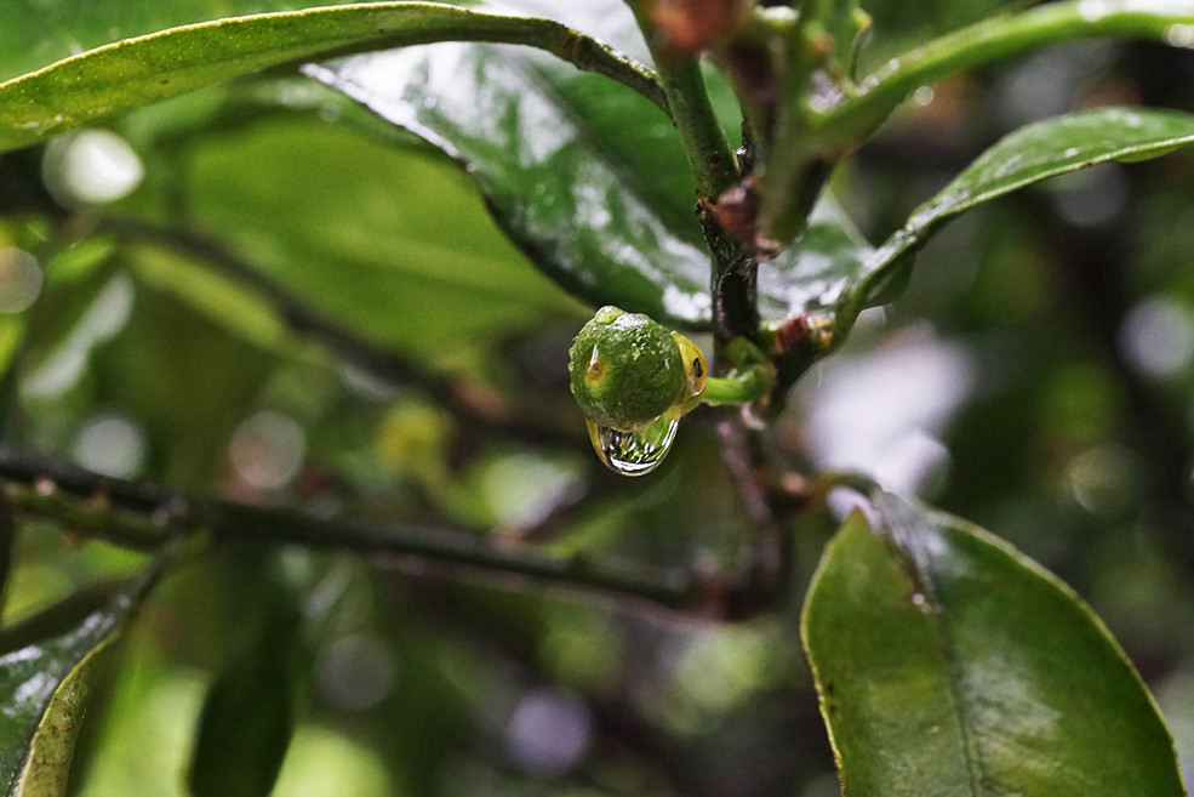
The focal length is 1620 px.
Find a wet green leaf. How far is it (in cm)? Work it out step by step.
Pixel: (552, 168)
Edges: (366, 55), (708, 277)
Apparent size = √((708 - 366)² + (277 - 55)²) = 408 px
Real size ≈ 3.0 cm
Depth = focal length × real size / apparent size = 1620 × 3.0 / 408 = 11.9 cm
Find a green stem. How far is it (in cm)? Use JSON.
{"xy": [738, 386], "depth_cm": 10.1}
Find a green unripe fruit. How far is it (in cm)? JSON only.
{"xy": [626, 370], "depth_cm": 9.3}
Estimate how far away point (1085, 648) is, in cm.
11.2
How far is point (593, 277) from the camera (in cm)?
11.3
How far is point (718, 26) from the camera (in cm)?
8.2
